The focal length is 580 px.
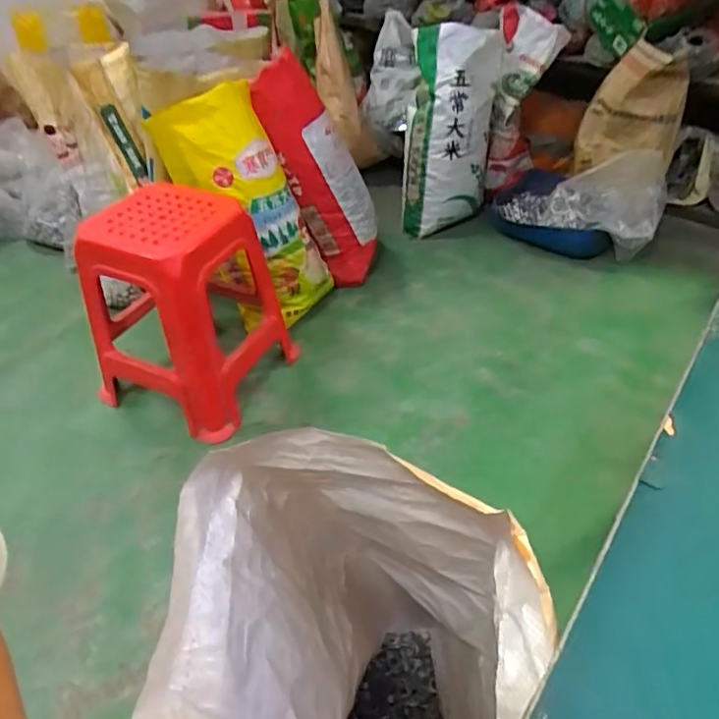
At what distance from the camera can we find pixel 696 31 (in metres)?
1.961

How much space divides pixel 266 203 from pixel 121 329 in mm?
558

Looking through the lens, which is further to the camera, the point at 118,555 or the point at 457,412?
the point at 457,412

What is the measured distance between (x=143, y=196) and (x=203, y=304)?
42.4 cm

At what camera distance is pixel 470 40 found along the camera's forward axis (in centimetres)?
194.4

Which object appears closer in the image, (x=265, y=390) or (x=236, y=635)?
(x=236, y=635)

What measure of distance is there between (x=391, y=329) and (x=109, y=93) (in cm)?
134.9

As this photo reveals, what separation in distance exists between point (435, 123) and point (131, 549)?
1.690 meters

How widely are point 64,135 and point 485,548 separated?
197.1cm

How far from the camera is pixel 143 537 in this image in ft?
3.957

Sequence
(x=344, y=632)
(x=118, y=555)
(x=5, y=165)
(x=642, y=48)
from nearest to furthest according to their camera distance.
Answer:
(x=344, y=632) → (x=118, y=555) → (x=642, y=48) → (x=5, y=165)

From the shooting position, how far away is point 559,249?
206.3 centimetres

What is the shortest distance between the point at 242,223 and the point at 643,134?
1.436m

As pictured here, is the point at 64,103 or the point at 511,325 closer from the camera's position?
the point at 511,325

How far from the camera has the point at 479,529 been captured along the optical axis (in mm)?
520

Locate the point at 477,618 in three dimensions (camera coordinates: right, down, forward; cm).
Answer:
(13.4, 29.4, 66.1)

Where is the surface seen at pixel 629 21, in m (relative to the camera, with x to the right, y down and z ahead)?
(0.918, -1.152, 1.979)

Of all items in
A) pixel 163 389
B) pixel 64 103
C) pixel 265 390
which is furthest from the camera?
pixel 64 103

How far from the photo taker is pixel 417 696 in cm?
93.6

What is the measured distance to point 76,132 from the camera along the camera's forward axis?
2.034 metres

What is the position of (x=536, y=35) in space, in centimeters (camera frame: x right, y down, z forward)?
(59.7, -109.0, 195.7)

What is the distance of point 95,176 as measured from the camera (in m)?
1.979

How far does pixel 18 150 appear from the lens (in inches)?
92.85
